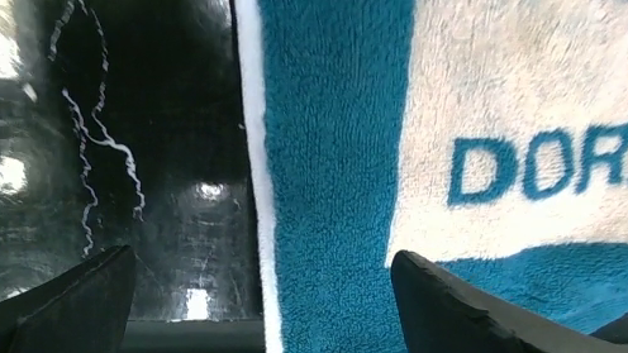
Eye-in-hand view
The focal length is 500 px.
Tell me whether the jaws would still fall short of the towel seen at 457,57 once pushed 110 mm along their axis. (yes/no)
no
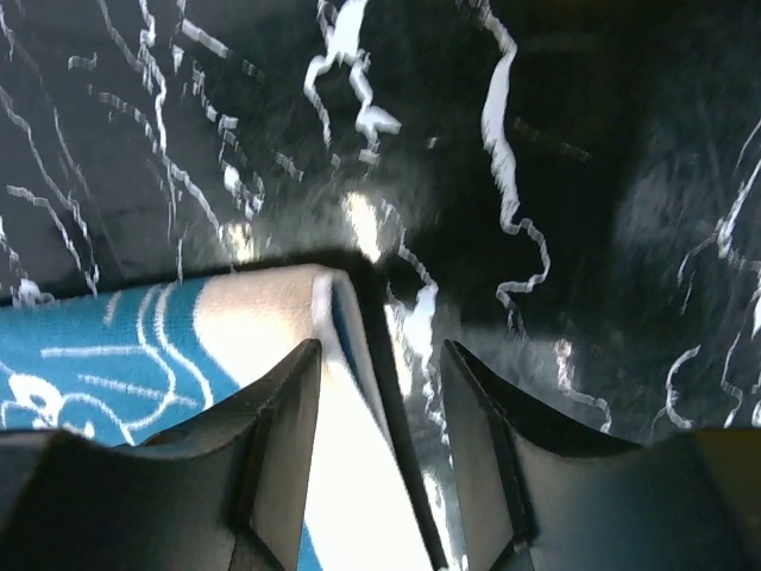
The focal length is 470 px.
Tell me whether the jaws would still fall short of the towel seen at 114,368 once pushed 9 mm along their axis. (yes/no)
yes
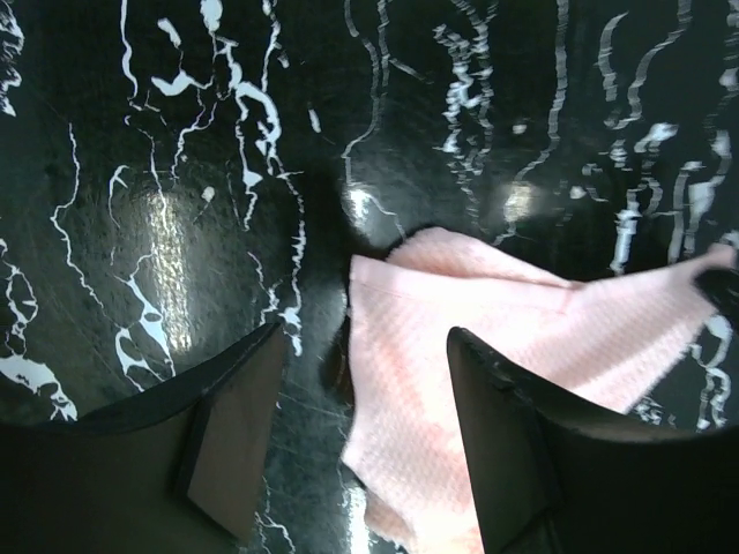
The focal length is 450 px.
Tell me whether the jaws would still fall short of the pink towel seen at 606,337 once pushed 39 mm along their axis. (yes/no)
yes
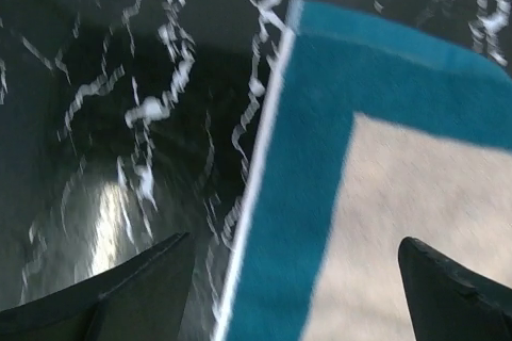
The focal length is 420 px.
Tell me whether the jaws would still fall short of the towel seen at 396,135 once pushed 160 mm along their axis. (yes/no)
no
